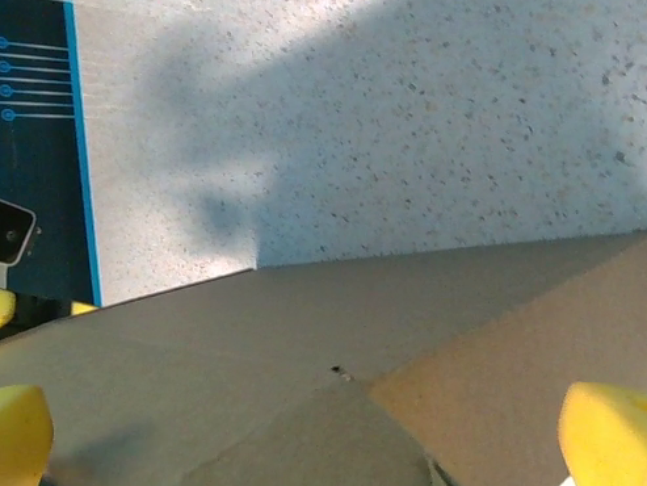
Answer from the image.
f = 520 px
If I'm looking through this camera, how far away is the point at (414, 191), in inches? 11.2in
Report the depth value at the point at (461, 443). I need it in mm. 112mm
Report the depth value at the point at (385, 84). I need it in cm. 29.2cm
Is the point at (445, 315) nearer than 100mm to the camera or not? no
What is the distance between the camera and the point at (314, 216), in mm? 352mm
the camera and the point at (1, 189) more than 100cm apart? no
